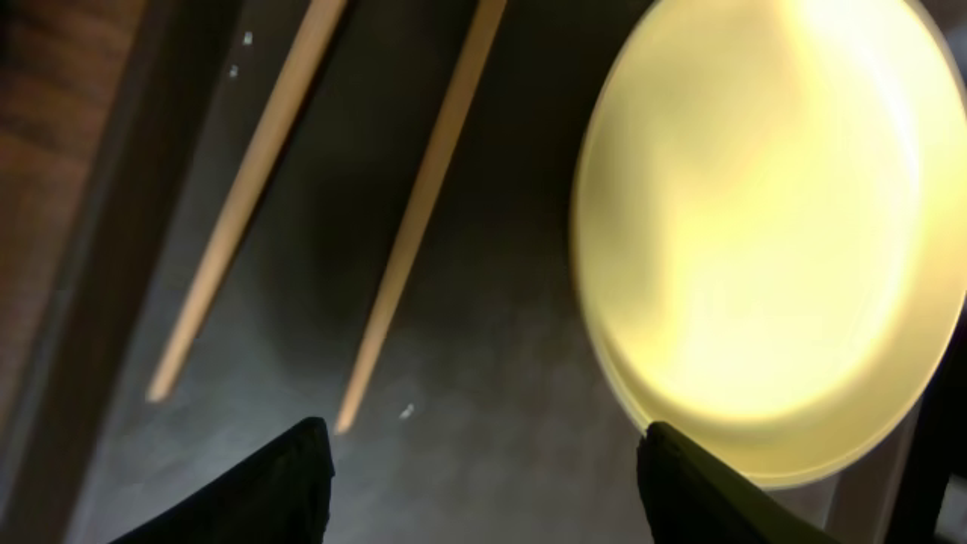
Along the gripper's pointing direction, the round yellow plate at [771, 225] lies ahead of the fingertips by 10.5cm.
In this image, the round yellow plate at [771, 225] sits on the gripper's right.
Relative to where the jaws point in the wrist view, the round yellow plate at [771, 225] is 0.6cm up.
